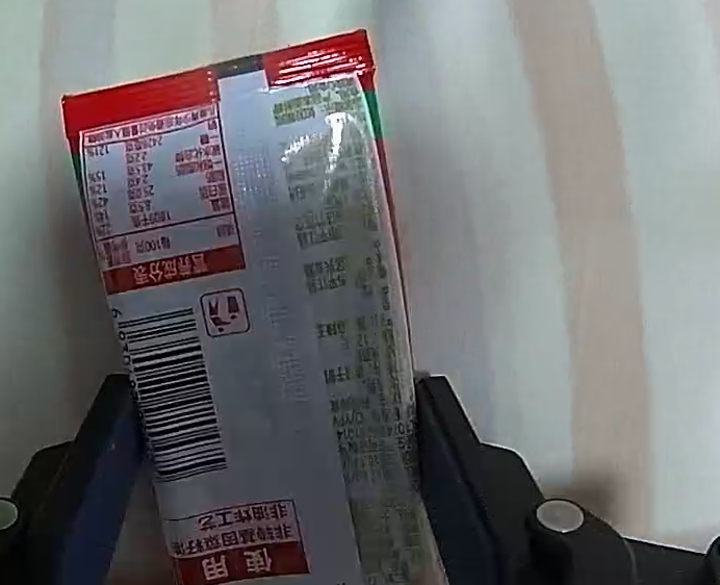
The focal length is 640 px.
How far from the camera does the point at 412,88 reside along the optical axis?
0.123 metres

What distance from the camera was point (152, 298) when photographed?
98 millimetres

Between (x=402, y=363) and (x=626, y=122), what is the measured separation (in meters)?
0.072

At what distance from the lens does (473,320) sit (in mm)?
126

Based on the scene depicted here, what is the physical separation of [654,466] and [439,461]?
6.7cm

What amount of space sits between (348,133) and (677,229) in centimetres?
7.8

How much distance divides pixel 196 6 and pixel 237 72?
0.124ft

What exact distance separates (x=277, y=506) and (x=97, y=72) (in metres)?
0.096

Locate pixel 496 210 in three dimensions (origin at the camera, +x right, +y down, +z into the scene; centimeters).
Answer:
(2.8, -1.6, 12.5)

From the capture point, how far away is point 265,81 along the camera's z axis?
0.320ft

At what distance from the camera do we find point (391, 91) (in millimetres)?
123

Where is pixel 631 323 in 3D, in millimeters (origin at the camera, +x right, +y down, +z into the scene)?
(59, 8, 128)

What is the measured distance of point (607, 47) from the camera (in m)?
0.122

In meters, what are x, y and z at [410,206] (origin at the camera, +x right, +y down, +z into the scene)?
(0.010, -0.017, 0.124)

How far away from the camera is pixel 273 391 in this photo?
102 mm

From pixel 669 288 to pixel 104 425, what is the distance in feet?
0.378

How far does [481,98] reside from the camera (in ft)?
0.405

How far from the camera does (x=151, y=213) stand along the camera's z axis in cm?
9.7
